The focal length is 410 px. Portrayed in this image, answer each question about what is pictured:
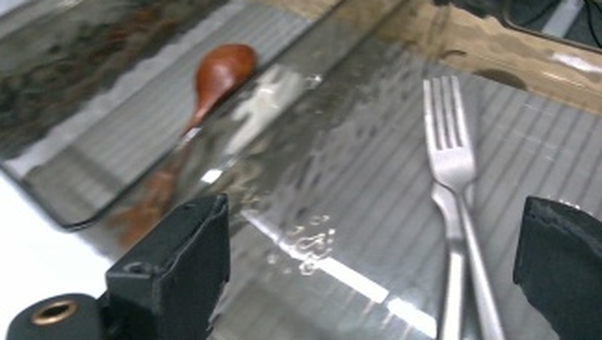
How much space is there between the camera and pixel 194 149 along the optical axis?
0.577 feet

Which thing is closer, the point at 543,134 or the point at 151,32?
the point at 543,134

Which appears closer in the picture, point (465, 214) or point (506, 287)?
point (506, 287)

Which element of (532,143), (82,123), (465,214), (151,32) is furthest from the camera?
(151,32)

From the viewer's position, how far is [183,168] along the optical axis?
175 millimetres

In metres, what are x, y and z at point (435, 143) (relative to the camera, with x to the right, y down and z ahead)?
(0.081, -0.016, 0.239)

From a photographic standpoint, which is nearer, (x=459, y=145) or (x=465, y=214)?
(x=465, y=214)

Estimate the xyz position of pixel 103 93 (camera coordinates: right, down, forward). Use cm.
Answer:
(-14.3, -5.5, 30.7)

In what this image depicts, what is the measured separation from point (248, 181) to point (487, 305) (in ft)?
0.429

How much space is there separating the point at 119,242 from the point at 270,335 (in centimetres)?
8.0

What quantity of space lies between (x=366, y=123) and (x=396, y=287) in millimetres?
109

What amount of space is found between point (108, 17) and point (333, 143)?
7.33 inches

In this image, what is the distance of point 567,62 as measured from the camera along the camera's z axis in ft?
0.803

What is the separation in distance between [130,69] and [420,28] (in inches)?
8.38

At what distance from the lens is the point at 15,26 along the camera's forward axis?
26.4 cm

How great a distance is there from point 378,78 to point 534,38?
0.106 meters

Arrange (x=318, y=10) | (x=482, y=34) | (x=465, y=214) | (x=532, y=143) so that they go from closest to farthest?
(x=465, y=214)
(x=532, y=143)
(x=482, y=34)
(x=318, y=10)

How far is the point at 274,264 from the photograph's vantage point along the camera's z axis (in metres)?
0.212

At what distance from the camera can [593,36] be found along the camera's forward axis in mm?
226

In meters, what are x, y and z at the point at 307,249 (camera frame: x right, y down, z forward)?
(0.004, 0.043, 0.214)

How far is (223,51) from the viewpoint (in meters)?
0.306

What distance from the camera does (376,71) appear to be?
0.235 meters

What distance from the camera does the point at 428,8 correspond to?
0.252 m
